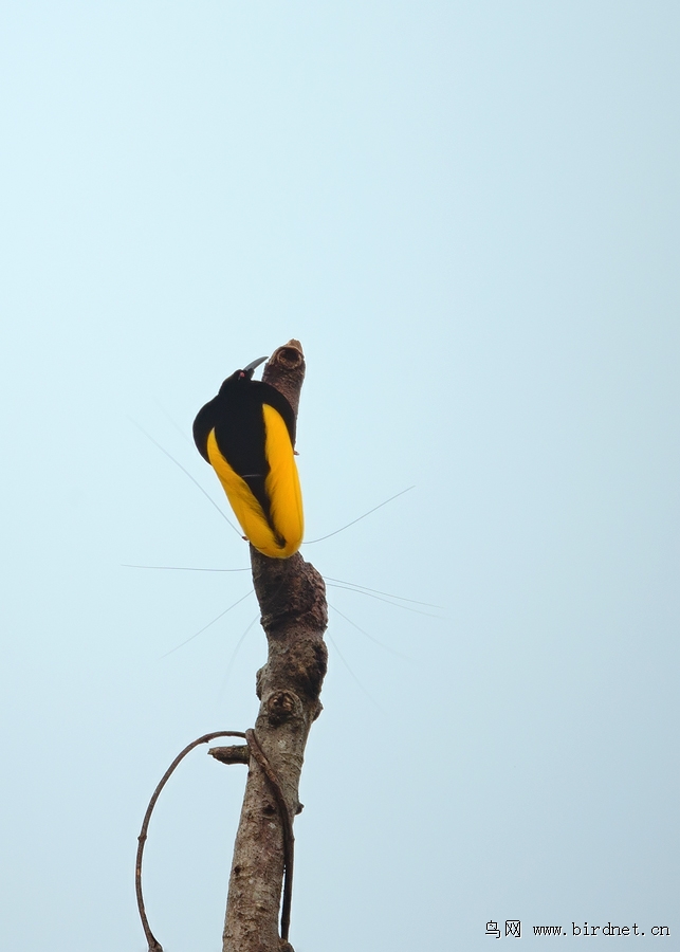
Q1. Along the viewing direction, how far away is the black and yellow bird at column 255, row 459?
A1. approx. 125.3 cm

